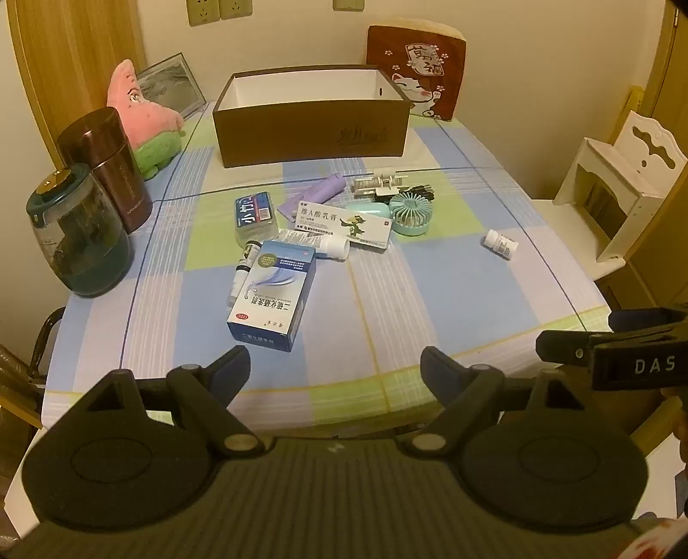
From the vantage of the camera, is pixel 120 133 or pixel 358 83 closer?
pixel 120 133

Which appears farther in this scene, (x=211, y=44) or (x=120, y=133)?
(x=211, y=44)

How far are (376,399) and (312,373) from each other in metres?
0.069

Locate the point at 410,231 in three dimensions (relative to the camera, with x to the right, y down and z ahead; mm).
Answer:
(104, -58, 440)

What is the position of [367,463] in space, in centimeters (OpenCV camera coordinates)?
(0.6, 3.7, 5.5)

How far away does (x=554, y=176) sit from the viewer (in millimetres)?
1229

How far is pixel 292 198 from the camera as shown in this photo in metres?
0.484

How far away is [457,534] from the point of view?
35 millimetres

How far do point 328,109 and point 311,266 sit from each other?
0.295 meters

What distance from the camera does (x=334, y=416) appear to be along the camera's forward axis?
11.24 inches

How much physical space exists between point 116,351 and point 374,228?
0.361m

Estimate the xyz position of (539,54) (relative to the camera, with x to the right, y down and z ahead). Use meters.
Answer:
(0.717, -0.773, 0.762)

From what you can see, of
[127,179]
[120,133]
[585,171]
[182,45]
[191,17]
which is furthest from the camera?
[585,171]

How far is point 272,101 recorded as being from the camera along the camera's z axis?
26.84 inches

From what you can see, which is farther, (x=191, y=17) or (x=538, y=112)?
(x=538, y=112)

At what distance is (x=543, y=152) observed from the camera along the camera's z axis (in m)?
1.111

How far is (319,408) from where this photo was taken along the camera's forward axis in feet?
0.953

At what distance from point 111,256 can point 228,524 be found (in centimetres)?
42.2

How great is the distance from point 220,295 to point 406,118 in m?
0.430

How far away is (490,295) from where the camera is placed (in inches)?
14.91

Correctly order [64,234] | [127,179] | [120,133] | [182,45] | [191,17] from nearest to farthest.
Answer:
[64,234] → [120,133] → [127,179] → [191,17] → [182,45]

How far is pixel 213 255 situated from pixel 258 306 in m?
0.146

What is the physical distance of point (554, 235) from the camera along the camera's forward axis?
456 mm
